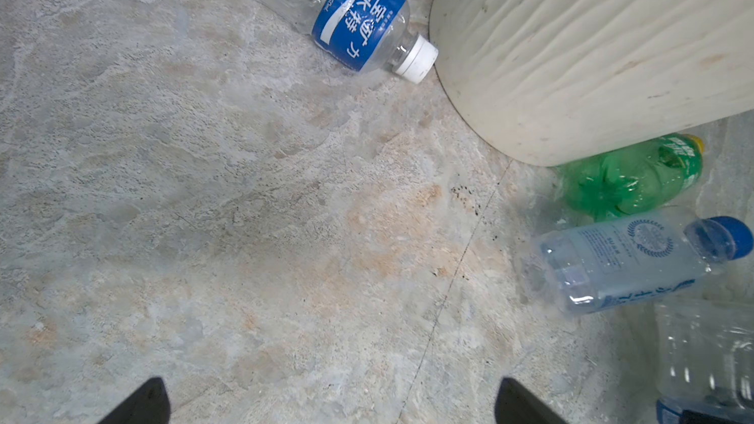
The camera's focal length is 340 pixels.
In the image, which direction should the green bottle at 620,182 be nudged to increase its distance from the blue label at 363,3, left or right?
right

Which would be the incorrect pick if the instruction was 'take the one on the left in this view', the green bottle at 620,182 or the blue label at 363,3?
the green bottle

